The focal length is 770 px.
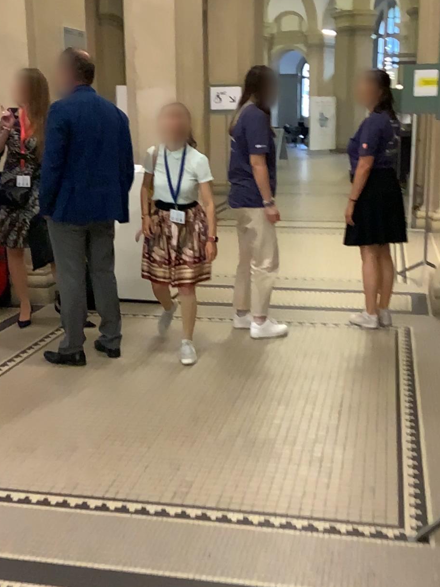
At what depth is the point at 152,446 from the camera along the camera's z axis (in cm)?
339

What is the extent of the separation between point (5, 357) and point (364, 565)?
2.77 metres

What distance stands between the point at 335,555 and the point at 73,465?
1191 mm

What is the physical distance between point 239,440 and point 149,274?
1537mm

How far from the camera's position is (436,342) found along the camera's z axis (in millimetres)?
4747

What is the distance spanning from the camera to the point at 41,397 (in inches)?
157

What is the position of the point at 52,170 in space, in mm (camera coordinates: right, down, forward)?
(-921, -677, 4200)

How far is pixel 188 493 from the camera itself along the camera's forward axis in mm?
2977

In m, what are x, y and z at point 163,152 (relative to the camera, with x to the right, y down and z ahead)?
(-0.33, -0.83, 4.47)

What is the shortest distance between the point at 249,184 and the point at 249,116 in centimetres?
42

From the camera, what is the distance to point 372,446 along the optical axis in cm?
335

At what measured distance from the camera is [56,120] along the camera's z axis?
4.16 metres

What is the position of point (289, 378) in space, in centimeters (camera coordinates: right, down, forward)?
(38, 46, 420)

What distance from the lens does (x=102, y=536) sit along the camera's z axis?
2.69 meters

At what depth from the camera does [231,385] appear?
4.11 meters

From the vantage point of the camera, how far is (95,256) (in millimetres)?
4509
